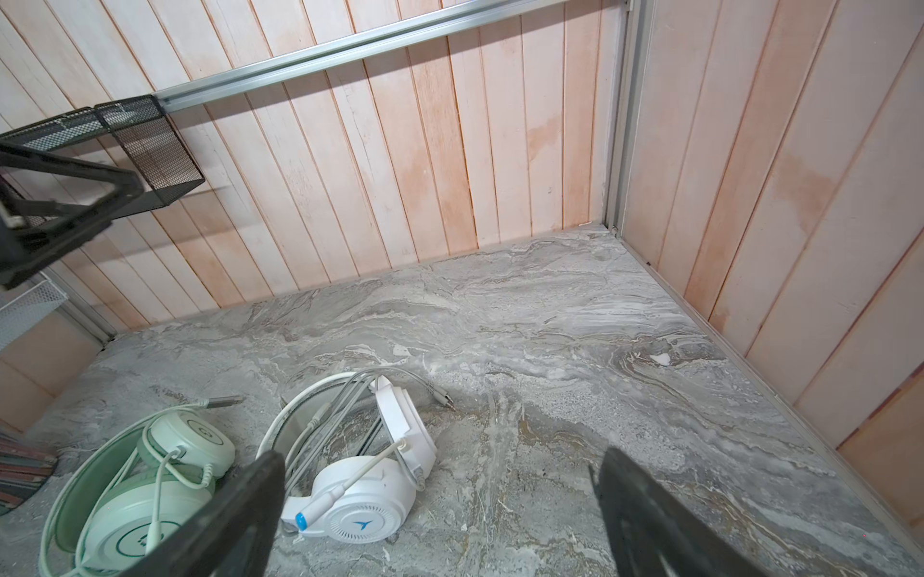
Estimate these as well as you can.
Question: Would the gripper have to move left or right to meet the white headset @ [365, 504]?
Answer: Left

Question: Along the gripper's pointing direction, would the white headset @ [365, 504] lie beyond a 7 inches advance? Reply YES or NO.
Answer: NO

